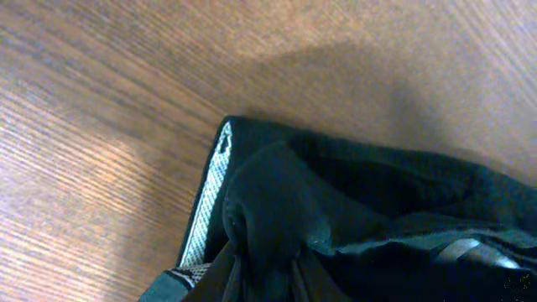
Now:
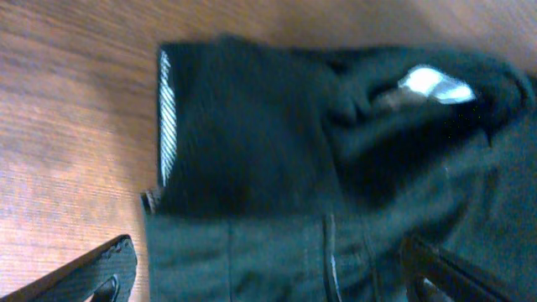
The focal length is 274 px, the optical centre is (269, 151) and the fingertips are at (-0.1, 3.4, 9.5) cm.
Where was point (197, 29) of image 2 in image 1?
[277, 104]
